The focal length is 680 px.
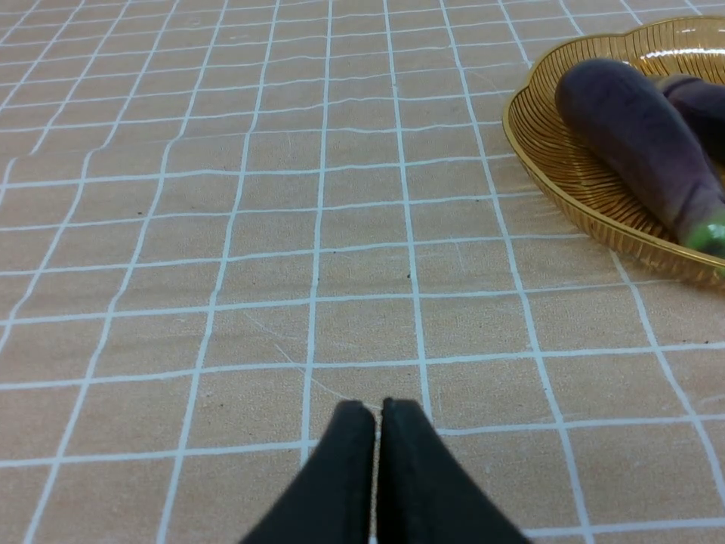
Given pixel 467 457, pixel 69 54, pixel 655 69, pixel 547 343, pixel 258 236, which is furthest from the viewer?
pixel 69 54

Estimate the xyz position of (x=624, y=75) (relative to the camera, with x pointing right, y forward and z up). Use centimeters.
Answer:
(14.1, 36.9, 10.5)

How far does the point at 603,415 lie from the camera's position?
260 mm

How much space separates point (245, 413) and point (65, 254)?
156mm

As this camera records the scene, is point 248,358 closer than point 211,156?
Yes

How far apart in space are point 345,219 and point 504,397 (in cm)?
14.0

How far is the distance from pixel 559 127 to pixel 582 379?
0.18 m

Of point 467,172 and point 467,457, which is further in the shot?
point 467,172

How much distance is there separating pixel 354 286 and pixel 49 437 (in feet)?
0.47

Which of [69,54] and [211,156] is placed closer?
[211,156]

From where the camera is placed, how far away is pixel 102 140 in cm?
45.2

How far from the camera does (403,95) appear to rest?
1.543 feet

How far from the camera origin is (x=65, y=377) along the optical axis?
29.6 cm

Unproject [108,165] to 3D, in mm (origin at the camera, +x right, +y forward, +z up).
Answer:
(-158, 427, 66)

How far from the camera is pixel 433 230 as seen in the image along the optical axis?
355 millimetres

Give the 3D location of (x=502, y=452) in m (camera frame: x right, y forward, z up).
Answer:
(0.052, 0.251, -0.067)

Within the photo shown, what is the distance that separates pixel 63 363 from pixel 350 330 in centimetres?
12.8

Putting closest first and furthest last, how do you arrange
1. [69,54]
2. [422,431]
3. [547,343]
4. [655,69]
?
[422,431]
[547,343]
[655,69]
[69,54]

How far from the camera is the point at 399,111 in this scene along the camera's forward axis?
1.489ft

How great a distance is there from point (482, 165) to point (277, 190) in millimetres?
120

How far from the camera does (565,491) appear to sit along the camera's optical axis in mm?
238

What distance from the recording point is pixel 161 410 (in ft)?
0.91

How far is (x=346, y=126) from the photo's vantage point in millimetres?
444
